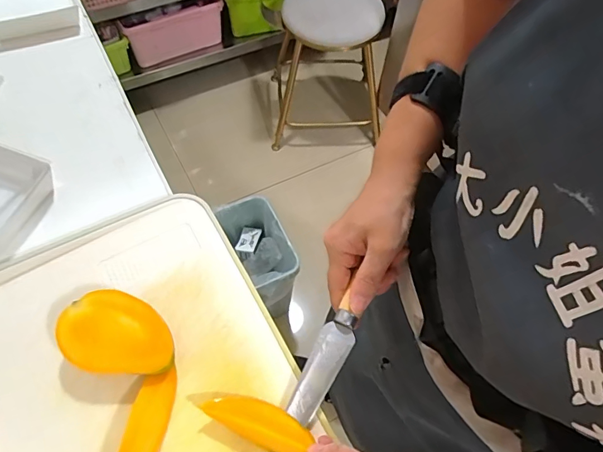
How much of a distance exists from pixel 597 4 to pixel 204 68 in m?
1.813

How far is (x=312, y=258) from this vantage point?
1.506 metres

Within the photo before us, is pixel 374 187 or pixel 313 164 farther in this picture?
pixel 313 164

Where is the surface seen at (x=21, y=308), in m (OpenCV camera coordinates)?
(-0.252, 0.074, 0.380)

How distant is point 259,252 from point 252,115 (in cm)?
105.0

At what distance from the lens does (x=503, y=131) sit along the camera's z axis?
0.778 ft

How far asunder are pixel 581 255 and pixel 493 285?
0.052 meters

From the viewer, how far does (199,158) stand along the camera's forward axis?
2.054 m

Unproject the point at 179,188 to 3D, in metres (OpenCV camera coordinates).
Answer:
(-0.591, -0.183, 2.065)

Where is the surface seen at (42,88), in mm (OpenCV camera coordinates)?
(-332, -177, 550)

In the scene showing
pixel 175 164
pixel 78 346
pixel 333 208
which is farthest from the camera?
pixel 175 164

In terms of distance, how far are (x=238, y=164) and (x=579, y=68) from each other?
1.986 meters

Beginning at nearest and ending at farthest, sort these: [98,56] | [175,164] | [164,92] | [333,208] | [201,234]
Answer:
1. [201,234]
2. [98,56]
3. [333,208]
4. [164,92]
5. [175,164]

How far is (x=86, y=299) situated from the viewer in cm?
34.4

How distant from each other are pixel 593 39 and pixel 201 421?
0.339 m

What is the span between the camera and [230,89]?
6.339 ft

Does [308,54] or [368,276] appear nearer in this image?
[368,276]

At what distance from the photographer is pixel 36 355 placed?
1.175ft

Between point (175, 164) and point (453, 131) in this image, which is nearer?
point (453, 131)

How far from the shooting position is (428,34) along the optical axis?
1.183 feet

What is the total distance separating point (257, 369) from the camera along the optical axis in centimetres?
34.2

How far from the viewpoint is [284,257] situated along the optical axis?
1136mm

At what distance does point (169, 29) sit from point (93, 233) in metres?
1.446
